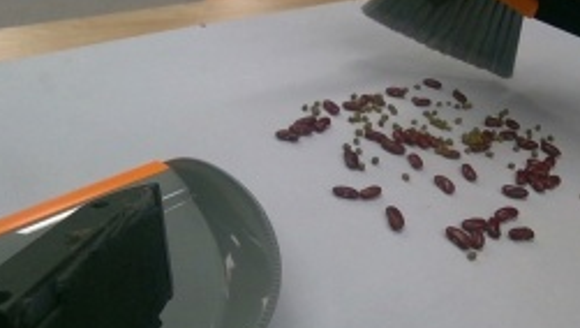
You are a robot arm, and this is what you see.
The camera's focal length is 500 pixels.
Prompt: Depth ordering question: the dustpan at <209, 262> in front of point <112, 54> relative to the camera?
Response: Yes

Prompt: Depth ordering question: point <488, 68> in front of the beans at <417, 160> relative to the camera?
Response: No

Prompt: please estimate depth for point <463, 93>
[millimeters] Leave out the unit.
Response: 412

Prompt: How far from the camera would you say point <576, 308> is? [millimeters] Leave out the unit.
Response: 226

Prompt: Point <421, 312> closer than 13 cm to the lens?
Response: No

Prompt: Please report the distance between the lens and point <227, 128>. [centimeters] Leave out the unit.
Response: 33

